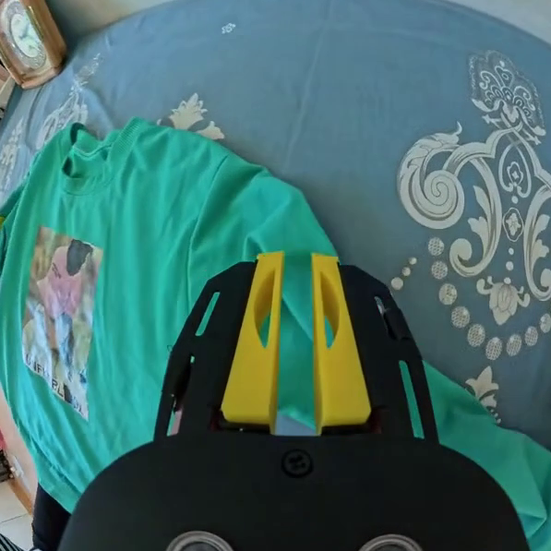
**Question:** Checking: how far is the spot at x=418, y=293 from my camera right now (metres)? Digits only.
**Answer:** 0.213

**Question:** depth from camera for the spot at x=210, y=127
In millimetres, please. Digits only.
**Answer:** 284

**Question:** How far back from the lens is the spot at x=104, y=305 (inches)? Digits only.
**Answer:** 12.1

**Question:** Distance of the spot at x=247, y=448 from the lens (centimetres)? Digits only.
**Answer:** 4.9

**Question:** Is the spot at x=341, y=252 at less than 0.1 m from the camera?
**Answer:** No

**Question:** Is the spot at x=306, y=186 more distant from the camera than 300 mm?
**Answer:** No

